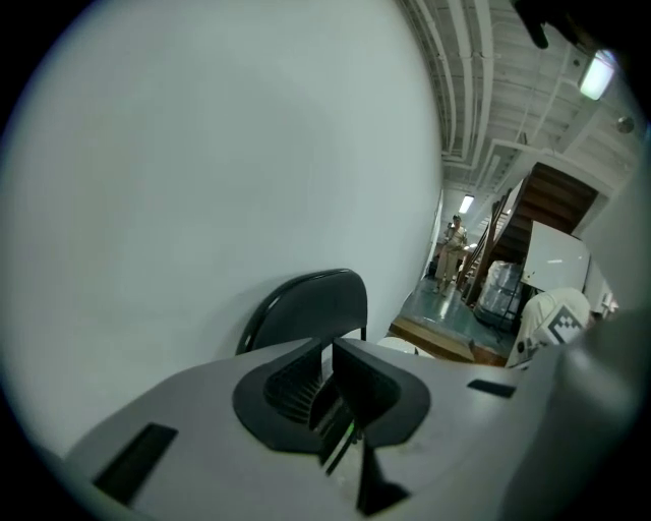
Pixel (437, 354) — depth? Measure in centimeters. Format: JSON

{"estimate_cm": 127.6}

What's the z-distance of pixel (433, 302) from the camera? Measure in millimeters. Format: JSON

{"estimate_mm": 2321}

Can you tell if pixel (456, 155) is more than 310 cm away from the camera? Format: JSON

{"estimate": false}

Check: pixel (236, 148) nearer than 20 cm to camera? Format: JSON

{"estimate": true}

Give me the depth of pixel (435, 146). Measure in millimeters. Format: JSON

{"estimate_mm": 1105}

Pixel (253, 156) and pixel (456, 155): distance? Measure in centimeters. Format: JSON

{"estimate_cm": 270.2}

